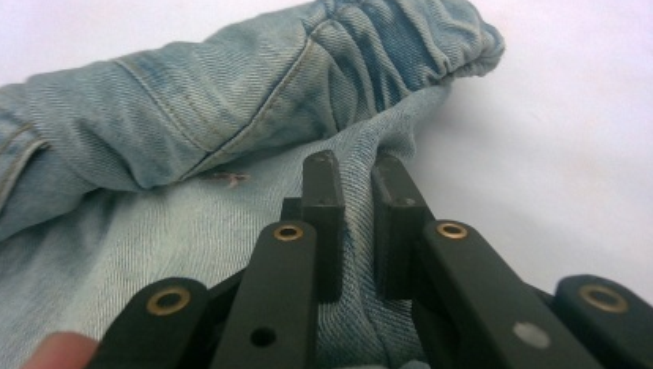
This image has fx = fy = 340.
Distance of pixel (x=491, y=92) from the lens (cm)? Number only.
18
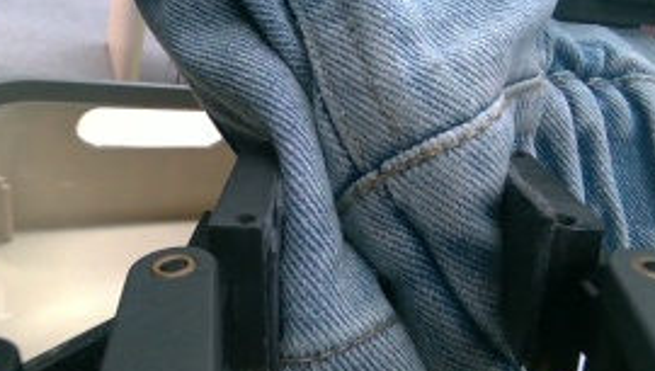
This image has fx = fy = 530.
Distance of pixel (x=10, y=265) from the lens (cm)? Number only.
26
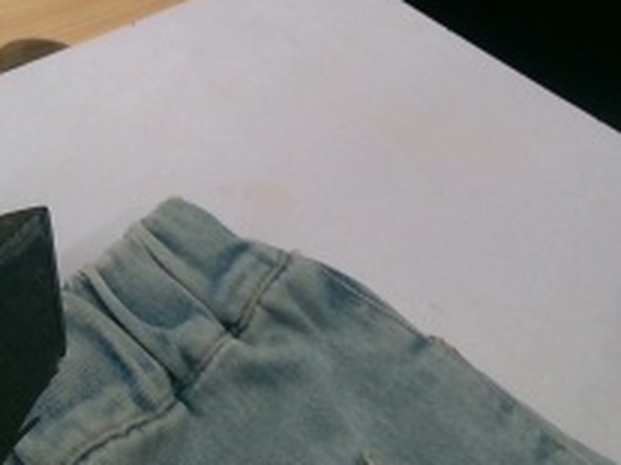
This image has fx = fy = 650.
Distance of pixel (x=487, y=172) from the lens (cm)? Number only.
38
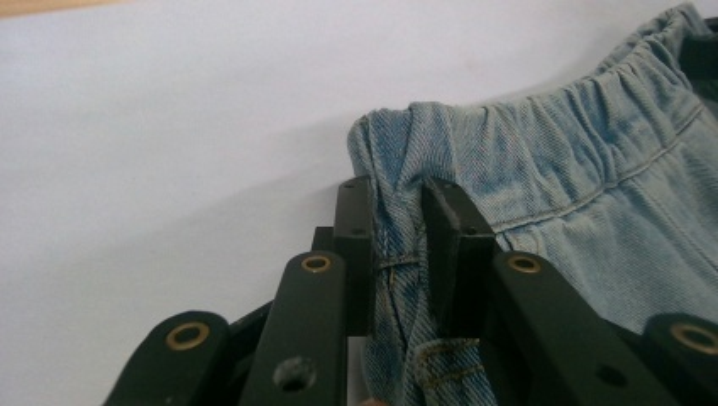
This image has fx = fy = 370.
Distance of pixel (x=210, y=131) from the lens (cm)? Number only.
14
